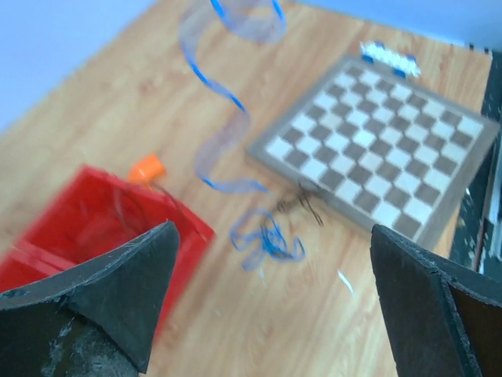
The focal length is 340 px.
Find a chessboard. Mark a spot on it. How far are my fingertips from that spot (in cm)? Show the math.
Where the fingertips would meet: pixel (272, 231), depth ≈ 14.9 cm
Chessboard: pixel (373, 139), depth ≈ 51.3 cm
Ahead = object depth − fingertip depth = 51.3 − 14.9 = 36.4 cm
Right of the fingertips ≈ 15.1 cm
Down from the fingertips ≈ -9.6 cm
Straight-line distance = √(ahead² + right² + down²) = √(36.4² + 15.1² + (-9.6)²) = 40.6 cm
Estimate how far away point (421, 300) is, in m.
0.098
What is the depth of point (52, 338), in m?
0.066
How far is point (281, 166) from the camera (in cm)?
48.7
